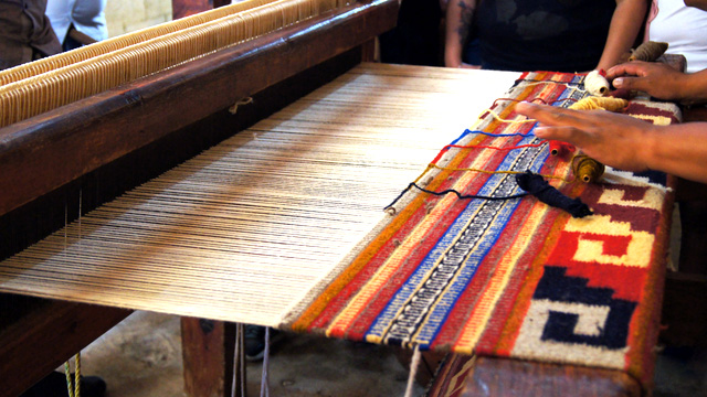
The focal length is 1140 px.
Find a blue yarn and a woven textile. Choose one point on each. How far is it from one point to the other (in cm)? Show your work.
Blue yarn: at (497, 135), depth ≈ 177.0 cm
Woven textile: at (513, 254), depth ≈ 129.5 cm
Gap in the image plane ≈ 16.7 cm
Depth gap = 177.0 - 129.5 = 47.5 cm
Total distance = sqrt(gap in the image plane^2 + depth gap^2) = sqrt(16.7^2 + 47.5^2) = 50.4 cm
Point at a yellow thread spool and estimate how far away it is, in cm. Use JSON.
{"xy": [600, 104], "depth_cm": 181.1}
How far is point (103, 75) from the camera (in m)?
1.422
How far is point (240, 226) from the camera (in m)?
1.402
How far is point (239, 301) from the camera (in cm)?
120.9
